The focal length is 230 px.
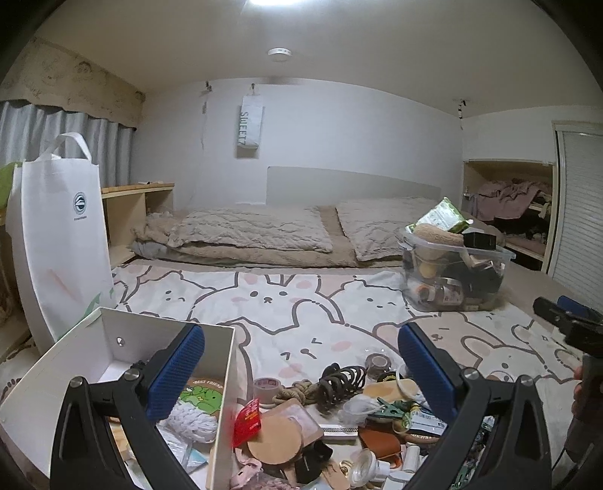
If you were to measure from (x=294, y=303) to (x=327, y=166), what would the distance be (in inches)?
35.92

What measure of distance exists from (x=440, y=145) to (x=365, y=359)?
5.076 feet

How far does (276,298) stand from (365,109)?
1221 mm

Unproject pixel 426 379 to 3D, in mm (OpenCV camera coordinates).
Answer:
(52, 50, 76)

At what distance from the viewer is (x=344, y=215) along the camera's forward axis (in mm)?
1138

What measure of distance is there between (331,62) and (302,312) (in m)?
1.171

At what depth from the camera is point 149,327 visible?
1.009 feet

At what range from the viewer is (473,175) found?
130.0cm

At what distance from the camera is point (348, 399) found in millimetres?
284

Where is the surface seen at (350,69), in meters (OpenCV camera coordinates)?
(0.273, -1.002, 0.900)

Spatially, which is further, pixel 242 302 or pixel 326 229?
pixel 326 229

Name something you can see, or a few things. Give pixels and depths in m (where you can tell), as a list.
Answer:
- red packet (247, 420): 0.237 m
- white box (113, 336): 0.301 m
- clear tub (452, 271)

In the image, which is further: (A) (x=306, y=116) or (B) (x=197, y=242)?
(A) (x=306, y=116)

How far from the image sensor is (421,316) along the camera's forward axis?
567 mm

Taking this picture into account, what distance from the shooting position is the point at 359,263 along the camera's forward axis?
37.11 inches

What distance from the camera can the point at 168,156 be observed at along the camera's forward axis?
1.118 meters

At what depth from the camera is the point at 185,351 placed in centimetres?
8.7

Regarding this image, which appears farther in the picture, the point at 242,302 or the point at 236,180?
the point at 236,180
